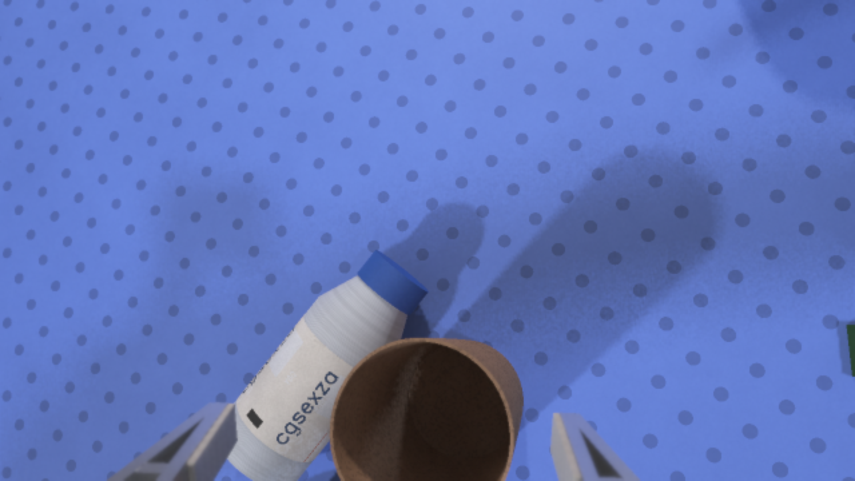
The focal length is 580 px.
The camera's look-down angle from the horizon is 75 deg.
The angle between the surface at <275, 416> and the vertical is 84 deg.
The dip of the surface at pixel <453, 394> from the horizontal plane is 0 deg.
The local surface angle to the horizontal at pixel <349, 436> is 89 deg.
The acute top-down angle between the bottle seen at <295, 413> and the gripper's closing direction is 52 deg.
